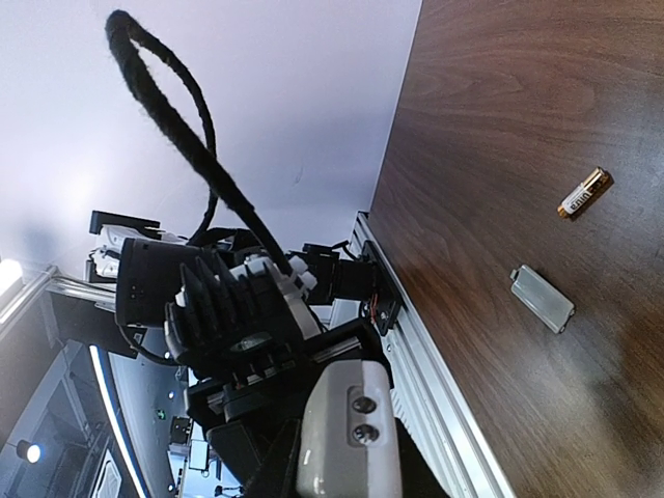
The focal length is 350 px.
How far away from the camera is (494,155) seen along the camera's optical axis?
300 millimetres

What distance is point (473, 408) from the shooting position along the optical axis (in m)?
0.271

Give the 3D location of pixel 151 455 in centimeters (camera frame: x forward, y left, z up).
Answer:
(406.8, 273.2, -308.6)

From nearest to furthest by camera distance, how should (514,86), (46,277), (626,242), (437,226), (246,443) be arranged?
(246,443), (626,242), (514,86), (437,226), (46,277)

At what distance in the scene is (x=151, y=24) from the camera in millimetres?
509

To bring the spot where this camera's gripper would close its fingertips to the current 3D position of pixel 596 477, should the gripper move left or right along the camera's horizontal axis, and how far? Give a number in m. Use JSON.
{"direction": "right", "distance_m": 0.150}

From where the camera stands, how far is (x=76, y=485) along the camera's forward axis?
9.041ft

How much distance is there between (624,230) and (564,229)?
0.167 ft

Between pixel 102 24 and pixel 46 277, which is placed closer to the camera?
pixel 102 24

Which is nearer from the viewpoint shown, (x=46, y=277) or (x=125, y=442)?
(x=46, y=277)

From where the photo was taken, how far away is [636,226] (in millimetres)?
149

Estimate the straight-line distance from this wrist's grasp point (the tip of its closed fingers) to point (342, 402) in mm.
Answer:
30

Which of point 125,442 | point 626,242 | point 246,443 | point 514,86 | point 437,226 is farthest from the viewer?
point 125,442

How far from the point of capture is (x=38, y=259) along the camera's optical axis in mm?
666

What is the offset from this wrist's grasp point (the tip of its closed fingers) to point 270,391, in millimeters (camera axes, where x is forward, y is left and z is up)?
(52, 31, -9)

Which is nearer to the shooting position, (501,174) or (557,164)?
(557,164)

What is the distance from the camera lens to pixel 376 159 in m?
0.676

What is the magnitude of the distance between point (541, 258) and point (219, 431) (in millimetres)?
233

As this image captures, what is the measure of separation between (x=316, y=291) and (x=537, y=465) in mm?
365

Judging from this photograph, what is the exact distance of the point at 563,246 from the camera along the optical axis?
207 mm

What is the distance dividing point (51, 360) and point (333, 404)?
175.08 inches

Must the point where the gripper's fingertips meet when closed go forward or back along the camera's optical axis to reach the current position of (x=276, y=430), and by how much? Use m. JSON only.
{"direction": "forward", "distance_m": 0.051}

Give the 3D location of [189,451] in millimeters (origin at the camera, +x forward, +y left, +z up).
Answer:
(2991, 1524, -2114)

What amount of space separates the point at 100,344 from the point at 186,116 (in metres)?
0.607

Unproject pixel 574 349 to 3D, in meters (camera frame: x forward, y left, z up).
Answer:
(0.183, -0.151, -0.065)

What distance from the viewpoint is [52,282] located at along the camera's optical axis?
2.188ft

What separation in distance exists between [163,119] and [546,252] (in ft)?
0.809
